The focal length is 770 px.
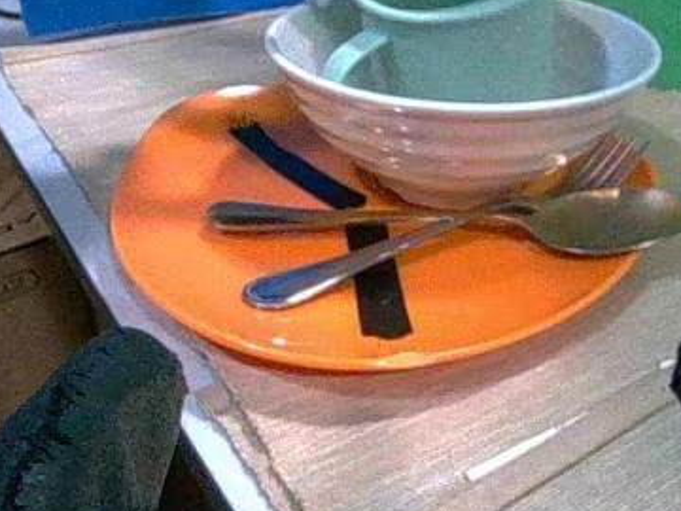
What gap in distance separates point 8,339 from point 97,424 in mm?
626

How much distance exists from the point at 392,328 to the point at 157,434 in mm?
169

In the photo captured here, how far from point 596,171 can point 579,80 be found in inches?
1.62

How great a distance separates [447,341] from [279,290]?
0.202 ft

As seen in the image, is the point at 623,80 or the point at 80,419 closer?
the point at 80,419

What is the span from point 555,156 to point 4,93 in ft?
1.13

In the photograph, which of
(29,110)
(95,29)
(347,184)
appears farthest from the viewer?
(95,29)

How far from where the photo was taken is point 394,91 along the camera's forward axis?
1.000 feet

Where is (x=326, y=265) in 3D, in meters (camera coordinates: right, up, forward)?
(-0.005, -0.004, 0.277)

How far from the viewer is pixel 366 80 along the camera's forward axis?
302 millimetres

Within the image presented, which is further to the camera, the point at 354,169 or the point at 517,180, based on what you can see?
the point at 354,169

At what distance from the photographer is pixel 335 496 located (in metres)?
0.21

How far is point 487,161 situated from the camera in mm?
261

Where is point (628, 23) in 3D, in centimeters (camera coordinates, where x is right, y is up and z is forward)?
(12.1, 9.7, 31.9)

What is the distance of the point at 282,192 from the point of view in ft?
1.11

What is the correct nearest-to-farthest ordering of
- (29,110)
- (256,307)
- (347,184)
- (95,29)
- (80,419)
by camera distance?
(80,419)
(256,307)
(347,184)
(29,110)
(95,29)

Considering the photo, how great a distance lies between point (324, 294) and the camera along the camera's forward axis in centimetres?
27.2

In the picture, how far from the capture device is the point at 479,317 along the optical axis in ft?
0.85

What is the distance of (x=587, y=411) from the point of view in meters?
0.24

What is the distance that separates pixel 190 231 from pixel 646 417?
0.603 feet

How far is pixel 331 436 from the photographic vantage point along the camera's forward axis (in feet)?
0.76

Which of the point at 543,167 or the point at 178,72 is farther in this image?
the point at 178,72

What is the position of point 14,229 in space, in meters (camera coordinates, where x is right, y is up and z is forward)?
(-0.266, 0.020, 0.641)
